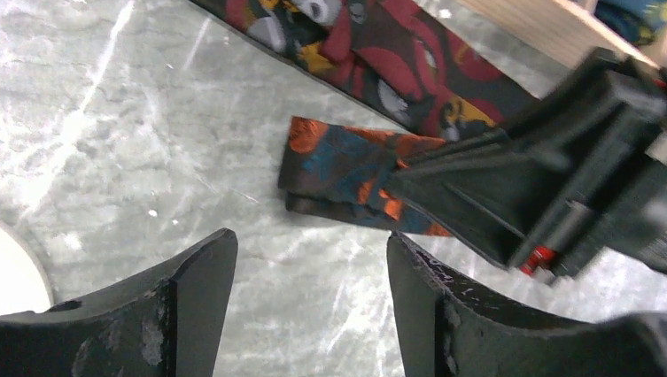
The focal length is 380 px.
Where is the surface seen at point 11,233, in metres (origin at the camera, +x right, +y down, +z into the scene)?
(-0.131, 0.018, 0.151)

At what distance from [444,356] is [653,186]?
0.124m

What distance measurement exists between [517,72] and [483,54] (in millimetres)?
40

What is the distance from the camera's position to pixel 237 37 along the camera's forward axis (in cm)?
18.4

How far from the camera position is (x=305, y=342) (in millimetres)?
234

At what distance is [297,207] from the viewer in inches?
8.19

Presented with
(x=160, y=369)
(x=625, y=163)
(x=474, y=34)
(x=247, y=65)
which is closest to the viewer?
(x=160, y=369)

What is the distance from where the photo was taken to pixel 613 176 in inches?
6.11

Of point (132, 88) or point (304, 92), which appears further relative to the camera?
point (304, 92)

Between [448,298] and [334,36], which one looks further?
[334,36]

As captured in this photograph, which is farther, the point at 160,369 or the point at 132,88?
the point at 132,88

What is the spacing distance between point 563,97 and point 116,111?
201mm

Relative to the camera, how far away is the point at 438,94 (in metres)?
0.245

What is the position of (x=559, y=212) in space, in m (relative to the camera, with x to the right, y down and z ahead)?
(0.099, 0.011, 0.168)

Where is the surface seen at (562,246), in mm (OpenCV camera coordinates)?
(106, 27, 178)

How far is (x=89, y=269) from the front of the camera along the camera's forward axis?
0.553 ft

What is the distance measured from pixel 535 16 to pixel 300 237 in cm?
20.2

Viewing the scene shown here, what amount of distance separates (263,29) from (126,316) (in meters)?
0.151

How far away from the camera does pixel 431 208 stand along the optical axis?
212mm

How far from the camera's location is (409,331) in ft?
0.358

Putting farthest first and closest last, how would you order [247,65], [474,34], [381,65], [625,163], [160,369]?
1. [474,34]
2. [381,65]
3. [247,65]
4. [625,163]
5. [160,369]

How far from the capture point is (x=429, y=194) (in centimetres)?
20.9

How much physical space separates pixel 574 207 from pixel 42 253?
22.8cm
